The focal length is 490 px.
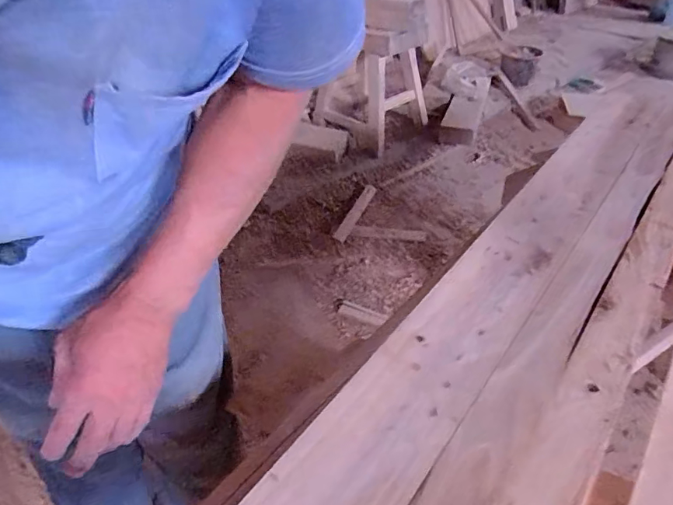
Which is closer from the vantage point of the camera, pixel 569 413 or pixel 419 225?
pixel 569 413

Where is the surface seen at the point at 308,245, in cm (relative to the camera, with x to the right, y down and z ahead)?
(-10.4, -2.4, 179.1)

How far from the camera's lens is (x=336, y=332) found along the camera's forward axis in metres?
1.496

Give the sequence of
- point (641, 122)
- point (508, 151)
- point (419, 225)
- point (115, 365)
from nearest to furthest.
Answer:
point (115, 365) < point (641, 122) < point (419, 225) < point (508, 151)

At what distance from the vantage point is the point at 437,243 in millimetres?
1848

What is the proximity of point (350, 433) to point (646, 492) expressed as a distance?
1.203ft

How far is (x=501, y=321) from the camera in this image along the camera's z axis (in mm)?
600

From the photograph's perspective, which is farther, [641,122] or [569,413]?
[641,122]

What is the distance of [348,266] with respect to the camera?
1.691m

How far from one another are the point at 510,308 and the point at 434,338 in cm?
11.3

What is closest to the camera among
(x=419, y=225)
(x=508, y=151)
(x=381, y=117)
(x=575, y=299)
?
(x=575, y=299)

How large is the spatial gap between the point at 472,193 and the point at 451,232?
0.360m

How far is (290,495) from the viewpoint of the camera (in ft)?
1.437

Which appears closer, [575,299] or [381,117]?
[575,299]

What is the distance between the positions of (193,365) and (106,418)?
0.181 meters

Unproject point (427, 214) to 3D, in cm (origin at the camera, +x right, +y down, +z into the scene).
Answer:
(38.3, -15.8, 205.7)

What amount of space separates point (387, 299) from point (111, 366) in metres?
1.215

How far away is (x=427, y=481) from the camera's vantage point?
0.446 meters

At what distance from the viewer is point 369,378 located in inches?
21.16

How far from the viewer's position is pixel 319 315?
5.094 feet

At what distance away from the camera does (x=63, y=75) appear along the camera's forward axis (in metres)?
0.222

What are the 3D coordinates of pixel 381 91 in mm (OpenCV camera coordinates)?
(200, -720, 2190)

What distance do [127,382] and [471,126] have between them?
250.3cm
